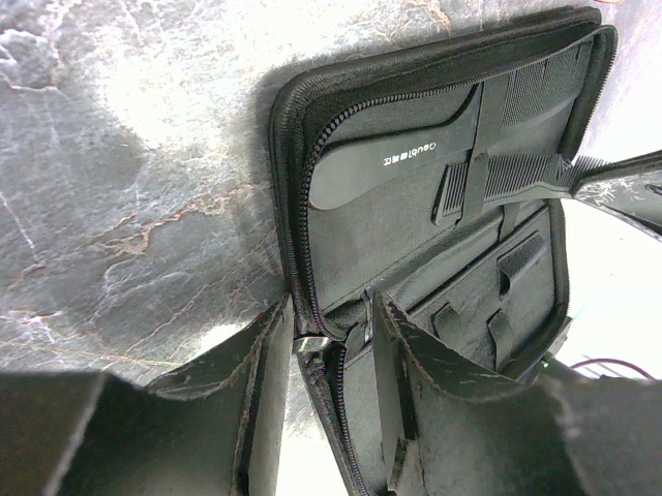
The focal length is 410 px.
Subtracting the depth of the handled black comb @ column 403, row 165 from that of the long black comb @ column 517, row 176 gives 67 mm.
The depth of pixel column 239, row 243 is 126 mm.
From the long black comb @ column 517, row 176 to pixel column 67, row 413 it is 224 mm.
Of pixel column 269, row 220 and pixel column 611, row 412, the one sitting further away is pixel column 269, row 220.
